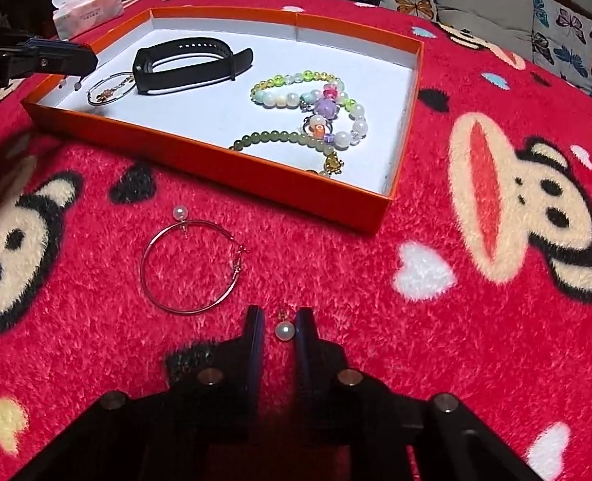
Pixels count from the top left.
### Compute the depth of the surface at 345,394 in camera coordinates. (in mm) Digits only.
77

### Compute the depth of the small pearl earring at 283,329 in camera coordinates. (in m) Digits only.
0.128

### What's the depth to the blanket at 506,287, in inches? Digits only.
5.4

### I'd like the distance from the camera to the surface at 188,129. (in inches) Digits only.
7.4

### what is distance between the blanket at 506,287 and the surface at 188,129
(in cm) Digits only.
21.1

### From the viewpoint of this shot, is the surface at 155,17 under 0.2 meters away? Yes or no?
no

